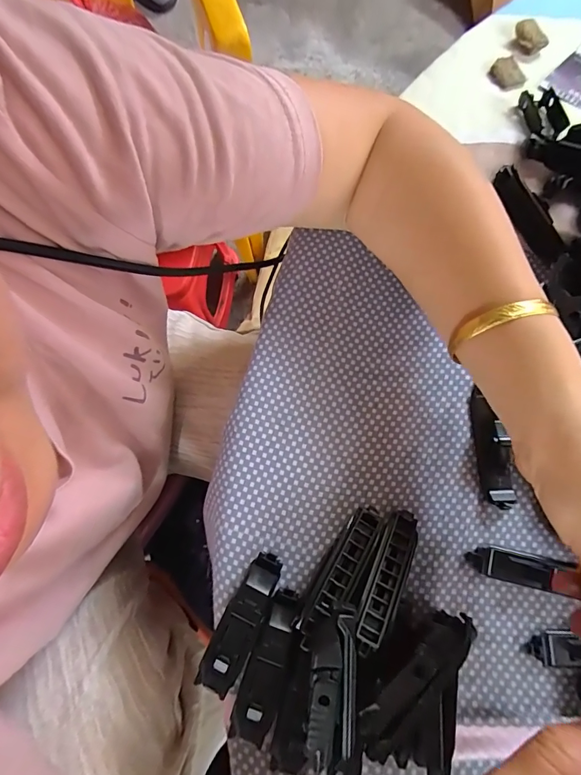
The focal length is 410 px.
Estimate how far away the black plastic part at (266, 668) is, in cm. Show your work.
Edges: (289, 589), (246, 741)
Actual span: about 8.9 cm
Apparent span = sqrt((289 - 246)^2 + (741 - 589)^2) = 158 px
Distance from the camera = focal length * actual span / apparent span = 410 * 8.9 / 158 = 23.1 cm
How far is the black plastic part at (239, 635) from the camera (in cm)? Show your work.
Edges: (274, 555), (209, 689)
Actual span: about 8.5 cm
Apparent span = sqrt((274 - 209)^2 + (689 - 555)^2) = 149 px
Distance from the camera = focal length * actual span / apparent span = 410 * 8.5 / 149 = 23.4 cm
